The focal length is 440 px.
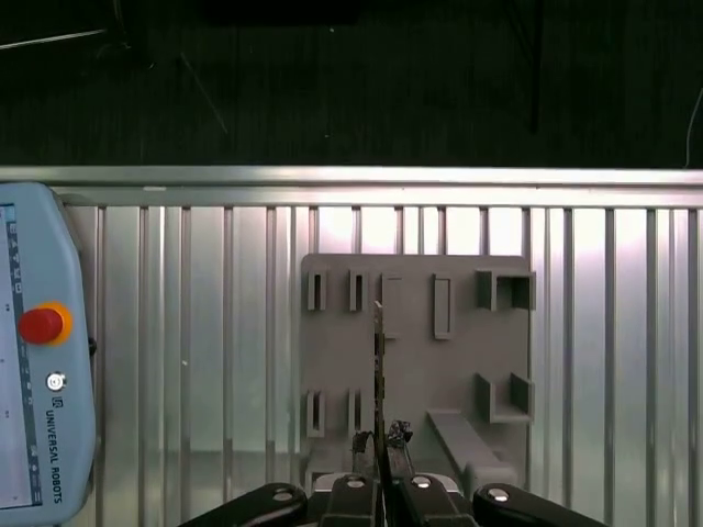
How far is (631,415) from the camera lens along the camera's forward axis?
0.402 meters

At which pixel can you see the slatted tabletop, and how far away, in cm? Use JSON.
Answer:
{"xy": [198, 329], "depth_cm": 40.1}

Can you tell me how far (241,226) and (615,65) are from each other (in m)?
1.291

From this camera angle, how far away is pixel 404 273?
396 millimetres

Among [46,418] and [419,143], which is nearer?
[46,418]

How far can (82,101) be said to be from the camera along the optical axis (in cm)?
120.9

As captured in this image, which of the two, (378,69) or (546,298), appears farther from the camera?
(378,69)

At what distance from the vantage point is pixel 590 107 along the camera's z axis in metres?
1.213

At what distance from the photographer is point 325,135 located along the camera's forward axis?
1.209 meters

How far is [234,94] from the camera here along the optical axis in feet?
3.957

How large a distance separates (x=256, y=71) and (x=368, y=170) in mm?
966

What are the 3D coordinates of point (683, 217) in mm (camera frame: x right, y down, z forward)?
(313, -48, 405)

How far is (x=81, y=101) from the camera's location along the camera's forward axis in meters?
1.209

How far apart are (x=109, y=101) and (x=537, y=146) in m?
1.209

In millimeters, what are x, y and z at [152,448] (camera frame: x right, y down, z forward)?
(-186, 168, 402)

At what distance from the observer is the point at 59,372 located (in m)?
0.364

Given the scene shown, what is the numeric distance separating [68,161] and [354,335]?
3.990ft

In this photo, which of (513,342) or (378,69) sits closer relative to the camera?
(513,342)
